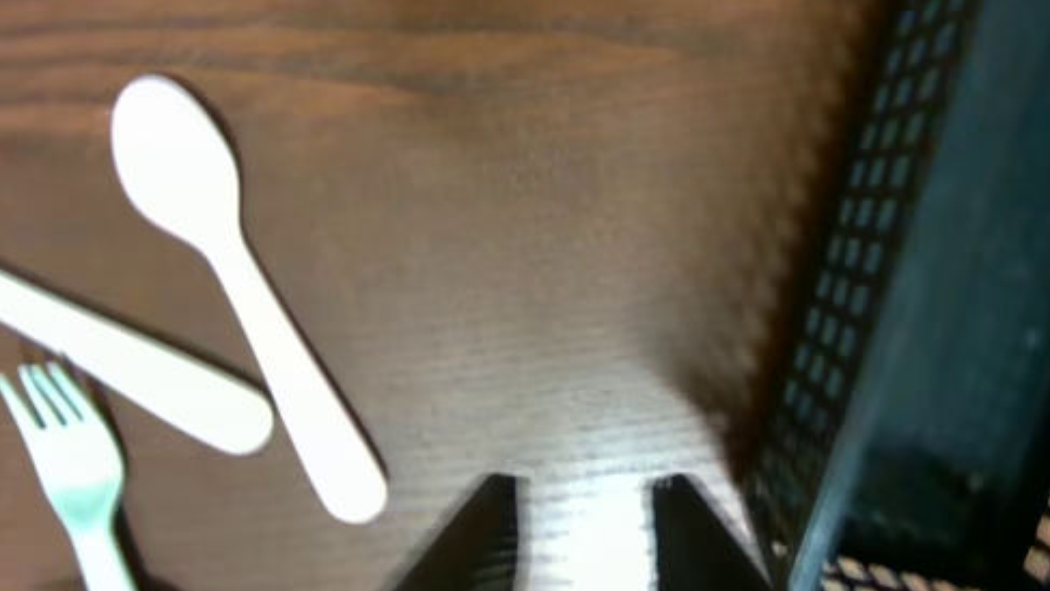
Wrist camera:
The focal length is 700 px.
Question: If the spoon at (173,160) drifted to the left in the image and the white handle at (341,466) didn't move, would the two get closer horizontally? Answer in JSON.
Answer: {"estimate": "no"}

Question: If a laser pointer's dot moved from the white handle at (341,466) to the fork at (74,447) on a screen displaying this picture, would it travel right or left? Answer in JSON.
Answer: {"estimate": "left"}

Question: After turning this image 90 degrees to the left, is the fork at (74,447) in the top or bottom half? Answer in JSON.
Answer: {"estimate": "bottom"}

